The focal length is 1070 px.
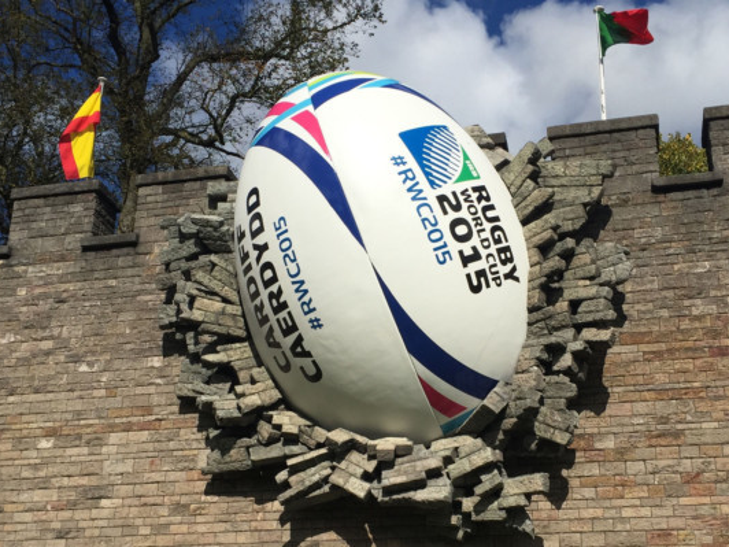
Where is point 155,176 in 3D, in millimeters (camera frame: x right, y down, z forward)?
(-1990, -927, 10226)

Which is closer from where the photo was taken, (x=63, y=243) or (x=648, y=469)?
(x=648, y=469)

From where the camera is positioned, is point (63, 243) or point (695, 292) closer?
point (695, 292)

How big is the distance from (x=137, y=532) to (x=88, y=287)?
2419 millimetres

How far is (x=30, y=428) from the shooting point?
9565mm

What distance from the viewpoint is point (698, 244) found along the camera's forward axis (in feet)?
28.3

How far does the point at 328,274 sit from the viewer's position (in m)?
7.98

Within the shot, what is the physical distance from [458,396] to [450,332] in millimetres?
485

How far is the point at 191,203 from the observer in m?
10.0

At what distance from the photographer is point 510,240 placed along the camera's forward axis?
8.31 metres

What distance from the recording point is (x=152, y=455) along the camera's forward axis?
911cm

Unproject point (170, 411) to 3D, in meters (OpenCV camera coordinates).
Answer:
(-1.67, 1.19, 9.24)

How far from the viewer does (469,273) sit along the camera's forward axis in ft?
26.0

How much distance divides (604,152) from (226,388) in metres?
3.78

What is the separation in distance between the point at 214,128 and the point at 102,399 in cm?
891

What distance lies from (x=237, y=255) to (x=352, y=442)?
1.83 metres

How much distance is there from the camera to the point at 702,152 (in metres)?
24.5

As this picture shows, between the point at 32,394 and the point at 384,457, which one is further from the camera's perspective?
the point at 32,394

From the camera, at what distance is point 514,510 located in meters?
7.77

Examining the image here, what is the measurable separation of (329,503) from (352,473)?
534 mm

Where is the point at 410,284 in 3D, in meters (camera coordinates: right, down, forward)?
(0.33, 0.08, 7.80)
